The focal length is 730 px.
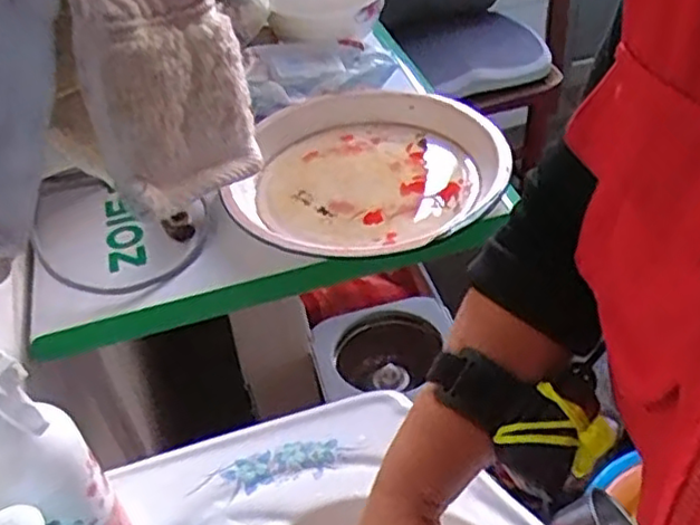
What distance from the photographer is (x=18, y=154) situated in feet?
0.635

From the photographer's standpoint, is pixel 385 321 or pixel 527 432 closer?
pixel 527 432

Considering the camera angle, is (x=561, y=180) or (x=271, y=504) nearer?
(x=561, y=180)

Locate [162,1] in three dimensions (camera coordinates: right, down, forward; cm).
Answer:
(-5.1, -7.1, 20.0)

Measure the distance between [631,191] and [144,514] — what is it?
0.430m

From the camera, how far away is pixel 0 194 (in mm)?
196

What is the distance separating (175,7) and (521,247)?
0.946 feet

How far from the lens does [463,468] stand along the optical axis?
0.425 m

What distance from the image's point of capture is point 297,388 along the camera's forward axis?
127.3 cm

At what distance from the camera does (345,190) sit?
2.622 feet

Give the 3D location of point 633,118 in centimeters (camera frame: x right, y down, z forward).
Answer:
(12.2, -6.2, 30.5)

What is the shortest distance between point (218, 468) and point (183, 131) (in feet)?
1.398

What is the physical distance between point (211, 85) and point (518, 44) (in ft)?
5.565

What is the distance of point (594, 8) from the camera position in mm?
2062

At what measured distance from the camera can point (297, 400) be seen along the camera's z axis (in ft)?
4.201

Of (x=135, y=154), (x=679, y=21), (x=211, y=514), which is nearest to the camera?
(x=135, y=154)

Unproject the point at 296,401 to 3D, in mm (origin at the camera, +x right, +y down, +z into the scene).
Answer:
(-94, 244, 1280)

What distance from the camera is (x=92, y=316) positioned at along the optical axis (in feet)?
2.290

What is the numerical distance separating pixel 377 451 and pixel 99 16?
471 millimetres

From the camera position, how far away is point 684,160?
0.280m

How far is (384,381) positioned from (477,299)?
2.657ft

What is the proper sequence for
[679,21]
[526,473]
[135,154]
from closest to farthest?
[135,154] < [679,21] < [526,473]

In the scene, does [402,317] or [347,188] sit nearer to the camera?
[347,188]
